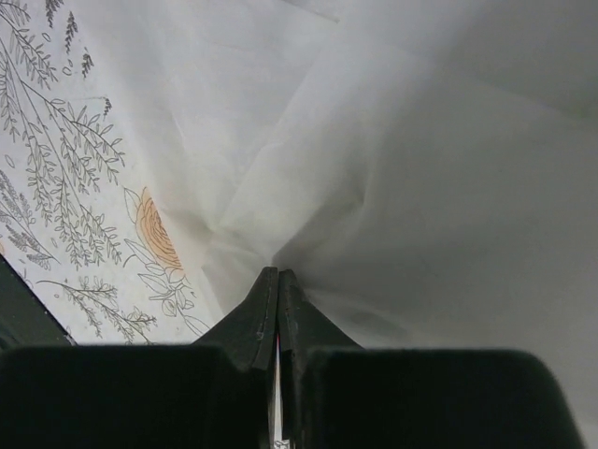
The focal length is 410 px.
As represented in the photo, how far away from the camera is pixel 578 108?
0.339 feet

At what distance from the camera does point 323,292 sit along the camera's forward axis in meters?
0.15

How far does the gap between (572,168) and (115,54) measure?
16.0cm

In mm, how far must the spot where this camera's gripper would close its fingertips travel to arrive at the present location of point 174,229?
52

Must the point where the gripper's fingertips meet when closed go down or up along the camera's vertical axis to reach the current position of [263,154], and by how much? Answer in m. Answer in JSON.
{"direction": "up", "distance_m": 0.044}

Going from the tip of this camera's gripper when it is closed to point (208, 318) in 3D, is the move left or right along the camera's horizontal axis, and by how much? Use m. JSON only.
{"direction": "left", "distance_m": 0.032}

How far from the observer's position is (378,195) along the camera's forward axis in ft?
0.42

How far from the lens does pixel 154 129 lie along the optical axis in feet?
0.52

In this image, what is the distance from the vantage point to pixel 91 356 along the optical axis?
0.03m

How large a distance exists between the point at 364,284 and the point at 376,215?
0.03 m

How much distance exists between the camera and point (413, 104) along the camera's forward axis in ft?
0.39

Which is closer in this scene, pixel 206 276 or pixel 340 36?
pixel 340 36

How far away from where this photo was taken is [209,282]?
0.17m

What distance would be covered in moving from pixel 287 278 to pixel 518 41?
91 millimetres

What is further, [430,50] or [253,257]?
[253,257]

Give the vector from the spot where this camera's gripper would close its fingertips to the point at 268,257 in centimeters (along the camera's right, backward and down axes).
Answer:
(-0.4, -0.2, -0.8)

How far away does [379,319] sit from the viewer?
0.469ft

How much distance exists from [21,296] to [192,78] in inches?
7.17

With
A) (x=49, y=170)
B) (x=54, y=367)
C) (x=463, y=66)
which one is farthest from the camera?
(x=49, y=170)

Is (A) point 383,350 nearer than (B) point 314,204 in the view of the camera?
Yes

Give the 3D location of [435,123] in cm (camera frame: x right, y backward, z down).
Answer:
(3.9, -11.7, -2.9)

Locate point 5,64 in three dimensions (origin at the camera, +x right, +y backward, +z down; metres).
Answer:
(-0.137, -0.182, -0.075)

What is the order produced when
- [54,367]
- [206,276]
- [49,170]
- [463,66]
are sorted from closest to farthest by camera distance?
[54,367], [463,66], [206,276], [49,170]

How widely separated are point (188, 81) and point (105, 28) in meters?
0.04

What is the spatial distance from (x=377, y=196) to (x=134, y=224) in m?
0.11

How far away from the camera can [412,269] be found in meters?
0.13

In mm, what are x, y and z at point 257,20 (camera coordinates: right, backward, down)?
(-13, -128, -65)
